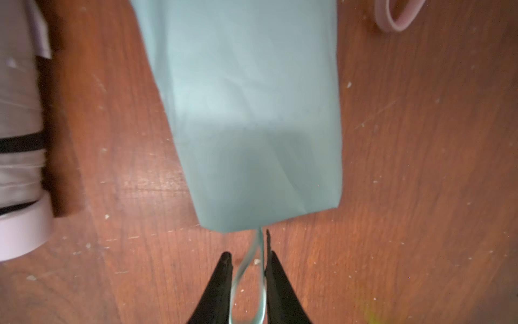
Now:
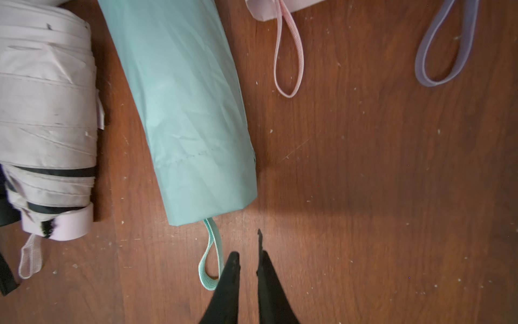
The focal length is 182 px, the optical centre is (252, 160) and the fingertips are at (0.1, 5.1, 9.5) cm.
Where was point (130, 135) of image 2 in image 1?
[108, 76]
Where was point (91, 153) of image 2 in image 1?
[29, 105]
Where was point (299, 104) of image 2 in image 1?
[397, 45]
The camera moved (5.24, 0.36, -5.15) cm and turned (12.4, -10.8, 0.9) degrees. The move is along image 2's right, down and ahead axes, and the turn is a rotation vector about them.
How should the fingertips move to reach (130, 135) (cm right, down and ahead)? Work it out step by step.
Match in image 1: (108, 76)
Lens distortion: small
With the camera's turn undone = (108, 76) rotated by (-12.4, 10.8, -0.9) degrees = (163, 128)
Disparity in x = 163 − 130 = 33 px
Pixels from centre = 163 − 252 = -89 px
Depth = (focal length × move right − pixels from centre × move ahead) ÷ disparity = (182 × 5.24 − (-89) × (-5.15)) ÷ 33 = (953.68 − 458.35) ÷ 33 = 495.33 ÷ 33 = 15.0 cm
Right of the camera ≈ -10.1 cm
Down from the camera ≈ -1.9 cm
Offset = (right, down, depth) − fingertips = (-10.1, -1.9, 15.0) − (0.1, 5.1, 9.5) = (-10.2, -7.0, 5.5) cm
Would the fingertips close on that exact spot? no
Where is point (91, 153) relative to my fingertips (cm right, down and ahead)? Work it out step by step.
Match in image 1: (29, 105)
Lens distortion: small
With the camera's turn undone = (29, 105) rotated by (-12.4, 10.8, -0.9) degrees = (104, 154)
Disparity in x = 104 − 91 = 13 px
Pixels from centre = 104 − 252 = -148 px
Depth = (focal length × move right − pixels from centre × move ahead) ÷ disparity = (182 × 5.24 − (-148) × (-5.15)) ÷ 13 = (953.68 − 762.2) ÷ 13 = 191.48 ÷ 13 = 14.7 cm
Right of the camera = (x − centre x) × depth ÷ focal length = (91 − 252) × 14.7 ÷ 182 = -13.0 cm
Down from the camera = (y − centre y) × depth ÷ focal length = (153 − 160) × 14.7 ÷ 182 = -0.6 cm
Offset = (right, down, depth) − fingertips = (-13.0, -0.6, 14.7) − (0.1, 5.1, 9.5) = (-13.1, -5.7, 5.2) cm
Would the fingertips close on that exact spot? no
